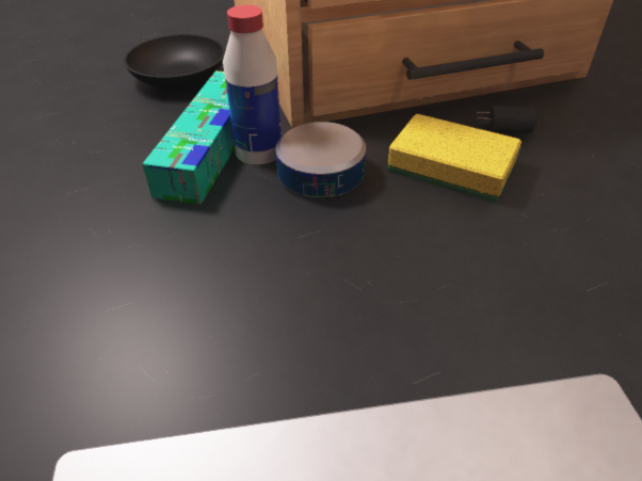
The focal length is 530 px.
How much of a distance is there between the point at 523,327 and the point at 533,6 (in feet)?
1.208

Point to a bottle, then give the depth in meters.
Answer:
(252, 86), 0.478 meters

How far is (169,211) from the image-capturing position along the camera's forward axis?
48.3 cm

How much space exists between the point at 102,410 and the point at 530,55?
20.53 inches

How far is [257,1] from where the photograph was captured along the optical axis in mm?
621

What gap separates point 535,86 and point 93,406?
590 mm

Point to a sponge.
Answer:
(454, 157)

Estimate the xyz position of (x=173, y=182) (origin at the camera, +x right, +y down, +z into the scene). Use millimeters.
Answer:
(-133, -52, 478)

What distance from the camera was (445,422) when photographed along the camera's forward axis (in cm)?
31.9

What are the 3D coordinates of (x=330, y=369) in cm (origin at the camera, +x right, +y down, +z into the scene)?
(0.6, 8.7, 36.0)

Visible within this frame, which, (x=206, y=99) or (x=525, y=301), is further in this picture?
(x=206, y=99)

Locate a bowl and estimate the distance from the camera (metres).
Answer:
(175, 60), 0.698 metres

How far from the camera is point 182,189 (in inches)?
18.94

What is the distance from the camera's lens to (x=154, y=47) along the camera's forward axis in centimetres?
69.0

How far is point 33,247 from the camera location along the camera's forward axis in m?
0.449

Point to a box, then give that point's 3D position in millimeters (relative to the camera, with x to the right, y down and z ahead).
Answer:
(193, 147), at (-117, -85, 488)

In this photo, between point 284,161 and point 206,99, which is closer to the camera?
point 284,161

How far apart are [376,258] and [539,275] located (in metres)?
0.128

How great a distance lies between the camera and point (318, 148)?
49.3cm

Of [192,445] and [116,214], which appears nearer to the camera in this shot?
[192,445]

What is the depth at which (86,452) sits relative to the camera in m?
0.306
